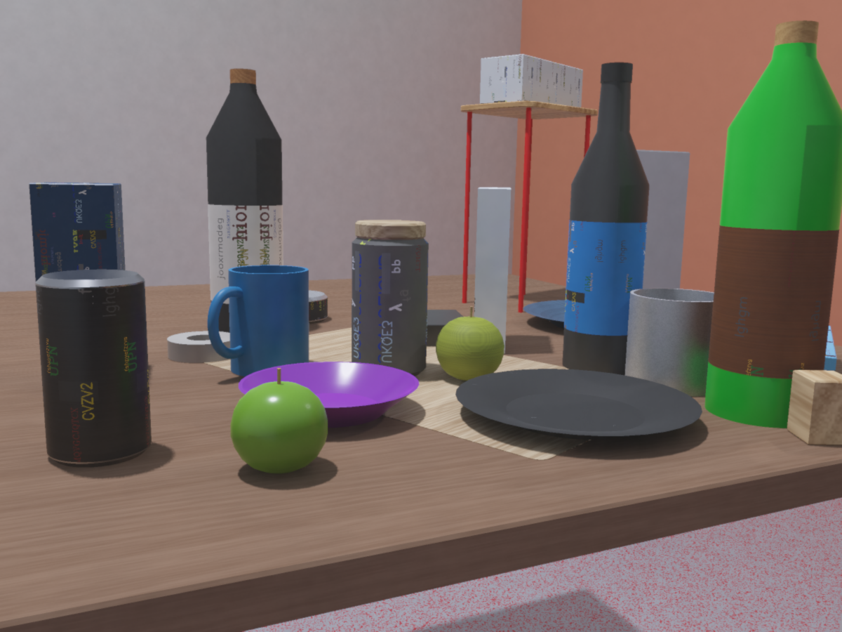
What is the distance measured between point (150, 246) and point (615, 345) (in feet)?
10.230

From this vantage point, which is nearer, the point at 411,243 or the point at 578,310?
the point at 411,243

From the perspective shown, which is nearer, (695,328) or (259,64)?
(695,328)

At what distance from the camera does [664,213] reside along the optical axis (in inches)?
98.27

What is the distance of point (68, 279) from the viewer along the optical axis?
483 mm

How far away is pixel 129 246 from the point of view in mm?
3454

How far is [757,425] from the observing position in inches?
24.15

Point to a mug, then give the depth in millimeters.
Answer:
(263, 317), 722 millimeters

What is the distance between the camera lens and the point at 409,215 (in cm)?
449.2

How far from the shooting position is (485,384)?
672 mm

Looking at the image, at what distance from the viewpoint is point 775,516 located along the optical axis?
2.687 meters

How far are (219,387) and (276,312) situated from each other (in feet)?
0.282

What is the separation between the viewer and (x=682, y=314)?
68.3cm

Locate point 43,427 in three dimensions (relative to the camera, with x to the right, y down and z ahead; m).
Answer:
(-0.283, 0.083, 0.579)

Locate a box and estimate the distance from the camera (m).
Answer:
(529, 81), 1.093 m

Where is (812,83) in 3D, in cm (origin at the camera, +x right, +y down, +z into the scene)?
(29.4, -17.4, 58.1)

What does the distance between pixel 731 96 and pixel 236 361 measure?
12.418 ft

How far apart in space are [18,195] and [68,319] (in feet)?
9.981

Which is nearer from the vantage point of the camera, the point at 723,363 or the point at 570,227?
the point at 723,363
